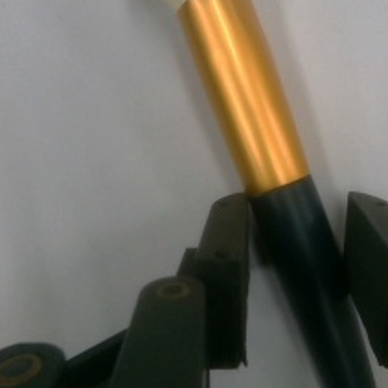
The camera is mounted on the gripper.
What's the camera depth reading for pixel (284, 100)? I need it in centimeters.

8.5 cm

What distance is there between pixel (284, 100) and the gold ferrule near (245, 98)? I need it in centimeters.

0.9 cm

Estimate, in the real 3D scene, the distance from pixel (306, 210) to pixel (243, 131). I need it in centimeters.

2.2 cm

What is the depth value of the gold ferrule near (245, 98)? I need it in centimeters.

8.3 cm

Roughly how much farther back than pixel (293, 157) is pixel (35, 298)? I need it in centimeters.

3.6 cm

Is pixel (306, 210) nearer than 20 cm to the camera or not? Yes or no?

Yes

